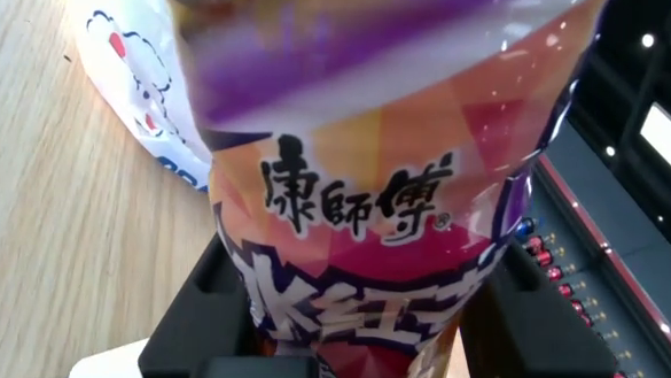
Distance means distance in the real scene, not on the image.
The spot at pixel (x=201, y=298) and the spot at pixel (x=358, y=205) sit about 4 cm from each other.
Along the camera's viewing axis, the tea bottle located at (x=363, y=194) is 6 cm out.
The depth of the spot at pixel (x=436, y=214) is 6 cm.
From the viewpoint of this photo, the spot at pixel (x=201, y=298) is 8 cm away.
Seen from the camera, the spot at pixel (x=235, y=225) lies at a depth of 7 cm.
